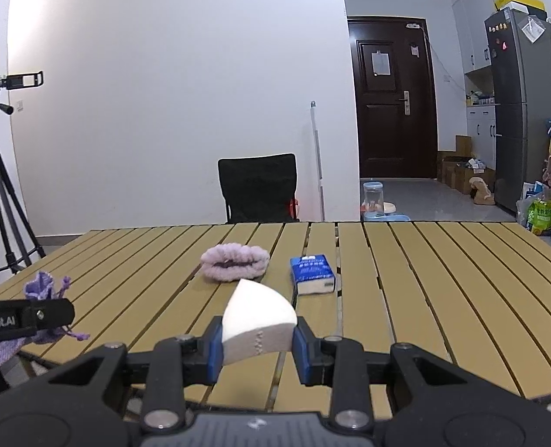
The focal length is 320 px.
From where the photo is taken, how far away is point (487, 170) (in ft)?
9.864

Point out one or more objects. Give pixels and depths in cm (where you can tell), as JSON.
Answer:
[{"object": "folded white tissue", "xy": [259, 323], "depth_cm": 12.8}, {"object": "black chair", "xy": [257, 188], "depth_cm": 148.3}, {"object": "dark door", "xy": [393, 99], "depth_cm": 372.4}, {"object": "blue tissue pack", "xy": [311, 273], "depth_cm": 43.9}, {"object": "pink fluffy scrunchie", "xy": [233, 262], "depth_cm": 49.3}, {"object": "fridge", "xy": [527, 107]}]

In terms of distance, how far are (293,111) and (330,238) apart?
4.438ft

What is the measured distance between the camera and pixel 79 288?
0.498m

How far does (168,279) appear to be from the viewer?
51.4 cm

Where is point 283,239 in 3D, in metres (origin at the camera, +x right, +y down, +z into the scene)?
(0.016, 0.033, 0.662)

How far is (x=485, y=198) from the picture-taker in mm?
2676

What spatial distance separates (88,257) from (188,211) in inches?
57.03

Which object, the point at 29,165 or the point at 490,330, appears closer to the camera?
the point at 490,330

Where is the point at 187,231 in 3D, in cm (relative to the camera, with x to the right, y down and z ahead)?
(-21.5, 1.8, 77.3)

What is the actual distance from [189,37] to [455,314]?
2044 mm

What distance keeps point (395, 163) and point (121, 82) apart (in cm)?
329.2

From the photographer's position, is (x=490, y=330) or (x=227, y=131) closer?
(x=490, y=330)

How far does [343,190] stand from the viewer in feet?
6.241

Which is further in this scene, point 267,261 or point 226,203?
point 226,203

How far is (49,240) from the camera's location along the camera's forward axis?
2.379 metres

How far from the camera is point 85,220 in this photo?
7.402ft

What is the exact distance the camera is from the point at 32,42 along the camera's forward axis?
6.055 feet
